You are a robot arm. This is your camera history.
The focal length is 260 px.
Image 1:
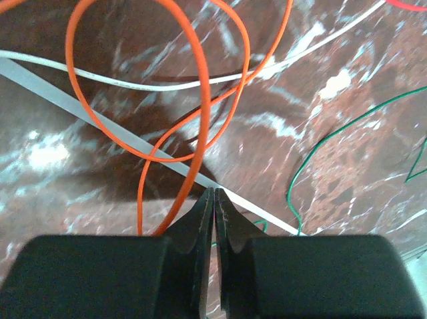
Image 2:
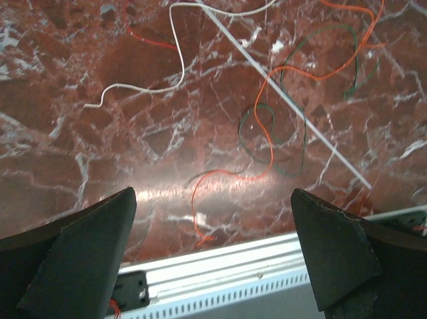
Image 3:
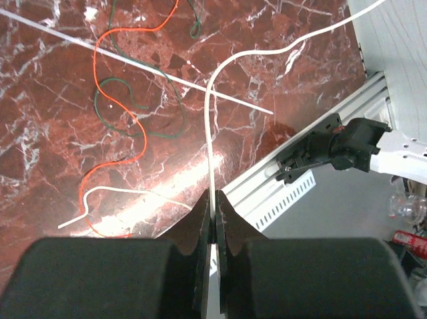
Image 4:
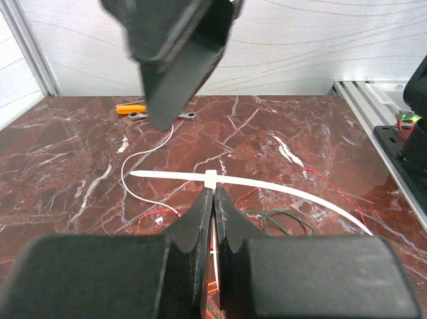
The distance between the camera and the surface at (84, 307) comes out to 2.9 centimetres.
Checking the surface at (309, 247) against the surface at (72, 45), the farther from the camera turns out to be the surface at (72, 45).
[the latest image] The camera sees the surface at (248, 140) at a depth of 44.7 centimetres.
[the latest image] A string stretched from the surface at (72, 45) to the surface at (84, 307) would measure 73.2 centimetres.
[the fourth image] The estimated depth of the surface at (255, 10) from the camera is 53.1 centimetres.
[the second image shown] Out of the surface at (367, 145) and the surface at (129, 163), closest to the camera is the surface at (129, 163).
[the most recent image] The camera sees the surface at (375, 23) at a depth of 52.4 centimetres.
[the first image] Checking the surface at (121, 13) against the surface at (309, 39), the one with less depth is the surface at (121, 13).
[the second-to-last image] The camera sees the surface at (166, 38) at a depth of 39.4 centimetres.
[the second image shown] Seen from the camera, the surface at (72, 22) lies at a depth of 30.3 centimetres.
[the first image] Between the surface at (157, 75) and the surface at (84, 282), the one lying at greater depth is the surface at (157, 75).
